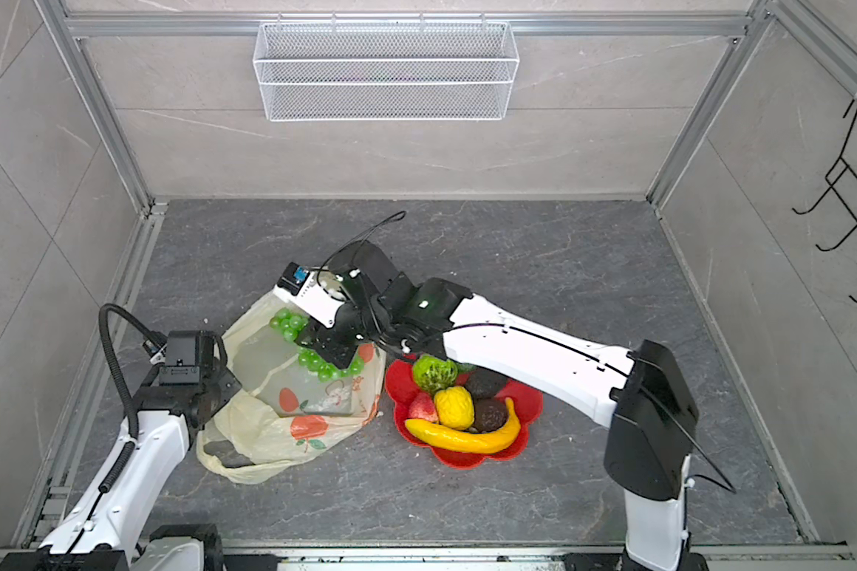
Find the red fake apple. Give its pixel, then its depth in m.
(422, 407), 0.863 m
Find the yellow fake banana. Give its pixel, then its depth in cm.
(485, 443), 81.2 cm
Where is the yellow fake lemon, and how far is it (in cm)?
(454, 406), 85.8 cm
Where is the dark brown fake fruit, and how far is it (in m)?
(490, 414), 0.852 m
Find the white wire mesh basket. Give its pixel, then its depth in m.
(333, 66), 0.921 m
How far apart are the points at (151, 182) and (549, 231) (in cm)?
90.7
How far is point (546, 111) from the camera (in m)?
1.080
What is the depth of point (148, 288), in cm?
108.1
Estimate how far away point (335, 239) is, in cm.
116.1
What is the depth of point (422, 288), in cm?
62.8
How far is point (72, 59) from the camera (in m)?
0.961
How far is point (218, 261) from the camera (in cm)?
112.3
